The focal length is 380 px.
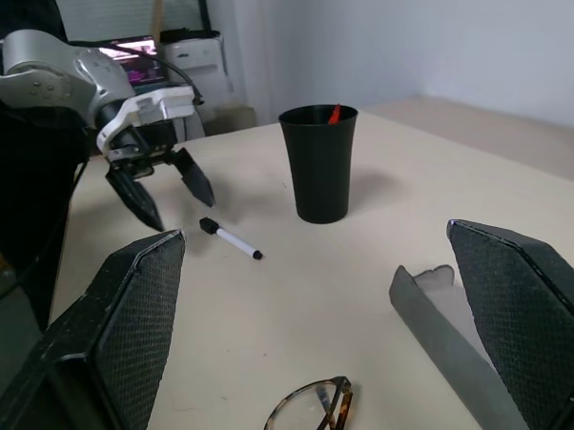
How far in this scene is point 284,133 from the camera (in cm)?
38.3

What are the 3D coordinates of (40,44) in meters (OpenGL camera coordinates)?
(-0.223, 0.154, -0.334)

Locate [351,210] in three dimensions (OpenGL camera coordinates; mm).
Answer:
(75, 6, -444)

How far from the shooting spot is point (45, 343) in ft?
0.185

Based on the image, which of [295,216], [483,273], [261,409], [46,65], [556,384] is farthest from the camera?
[295,216]

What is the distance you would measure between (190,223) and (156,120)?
14.1 centimetres

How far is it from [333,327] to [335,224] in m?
0.157

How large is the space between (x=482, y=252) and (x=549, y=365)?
2.8 centimetres

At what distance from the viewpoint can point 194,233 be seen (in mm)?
430

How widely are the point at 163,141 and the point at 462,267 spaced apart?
1.077 ft

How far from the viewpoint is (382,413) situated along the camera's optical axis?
219 millimetres

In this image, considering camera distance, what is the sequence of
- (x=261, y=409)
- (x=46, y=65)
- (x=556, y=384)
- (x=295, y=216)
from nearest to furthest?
1. (x=556, y=384)
2. (x=261, y=409)
3. (x=46, y=65)
4. (x=295, y=216)

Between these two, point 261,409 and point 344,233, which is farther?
point 344,233

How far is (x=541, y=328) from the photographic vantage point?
0.219ft

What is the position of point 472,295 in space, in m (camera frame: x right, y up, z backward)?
(0.045, -0.019, -0.091)

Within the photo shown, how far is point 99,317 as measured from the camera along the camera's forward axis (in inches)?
2.35

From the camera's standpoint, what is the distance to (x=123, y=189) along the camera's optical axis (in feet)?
1.145

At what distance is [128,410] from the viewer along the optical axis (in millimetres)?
64

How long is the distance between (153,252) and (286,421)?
0.184 metres

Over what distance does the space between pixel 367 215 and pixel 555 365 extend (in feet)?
1.220

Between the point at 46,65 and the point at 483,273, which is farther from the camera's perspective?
the point at 46,65

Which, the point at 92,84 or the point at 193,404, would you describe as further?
the point at 92,84

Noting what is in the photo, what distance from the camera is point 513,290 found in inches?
2.93
